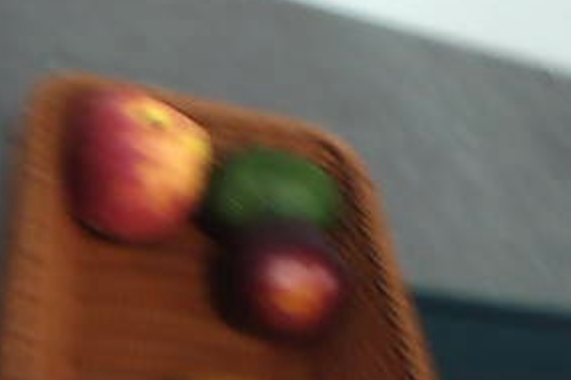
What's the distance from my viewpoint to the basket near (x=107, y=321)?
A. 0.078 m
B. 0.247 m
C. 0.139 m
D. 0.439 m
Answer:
D
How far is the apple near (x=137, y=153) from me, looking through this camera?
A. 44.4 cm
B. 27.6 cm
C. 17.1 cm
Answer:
A
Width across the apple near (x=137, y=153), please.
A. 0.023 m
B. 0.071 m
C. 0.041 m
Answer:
B
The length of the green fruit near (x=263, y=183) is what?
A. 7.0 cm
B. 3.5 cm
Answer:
A
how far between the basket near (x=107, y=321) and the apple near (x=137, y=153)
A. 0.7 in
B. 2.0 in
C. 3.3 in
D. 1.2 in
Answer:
C
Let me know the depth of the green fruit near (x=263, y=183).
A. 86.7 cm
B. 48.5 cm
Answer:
B
